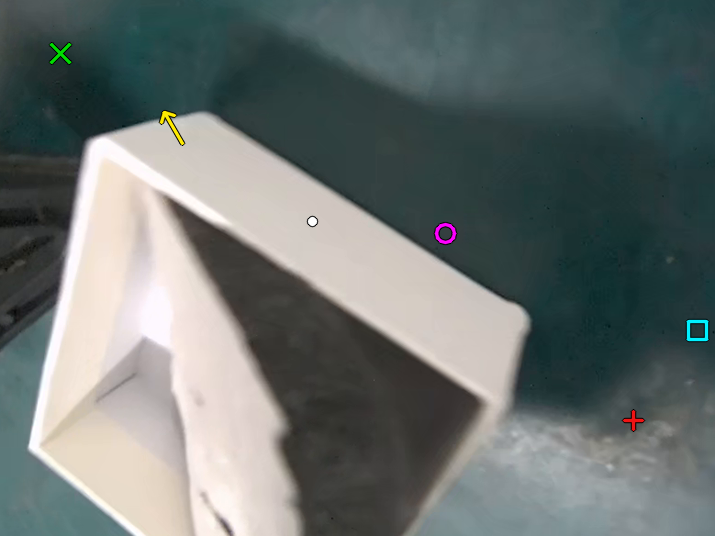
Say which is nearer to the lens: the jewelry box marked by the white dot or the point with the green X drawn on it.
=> the jewelry box marked by the white dot
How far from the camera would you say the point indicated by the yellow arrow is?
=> 5.0 inches
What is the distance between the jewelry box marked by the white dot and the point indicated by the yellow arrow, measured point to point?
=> 1.7 inches
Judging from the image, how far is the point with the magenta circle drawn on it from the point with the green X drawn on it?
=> 3.6 inches
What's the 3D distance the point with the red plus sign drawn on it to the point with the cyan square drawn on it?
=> 0.7 inches
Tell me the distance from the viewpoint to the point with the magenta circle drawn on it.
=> 4.5 inches
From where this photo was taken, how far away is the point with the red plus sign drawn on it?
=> 4.4 inches
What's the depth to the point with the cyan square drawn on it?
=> 4.1 inches
